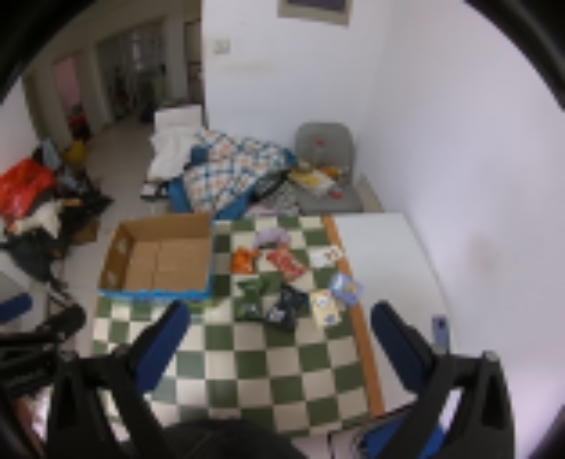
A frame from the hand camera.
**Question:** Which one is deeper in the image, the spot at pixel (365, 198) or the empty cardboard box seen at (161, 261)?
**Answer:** the spot at pixel (365, 198)

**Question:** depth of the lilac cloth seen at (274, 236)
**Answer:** 0.672 metres

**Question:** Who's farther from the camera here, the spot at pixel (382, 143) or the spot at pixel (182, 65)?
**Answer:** the spot at pixel (182, 65)

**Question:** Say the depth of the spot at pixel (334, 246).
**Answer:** 0.698 metres

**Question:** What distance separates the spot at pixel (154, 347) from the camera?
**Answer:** 0.073 metres

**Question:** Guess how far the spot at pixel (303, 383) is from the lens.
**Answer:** 0.451 metres

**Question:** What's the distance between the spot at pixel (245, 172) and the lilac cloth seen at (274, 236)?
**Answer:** 0.642 metres

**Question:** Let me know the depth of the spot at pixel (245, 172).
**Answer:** 1.171 metres

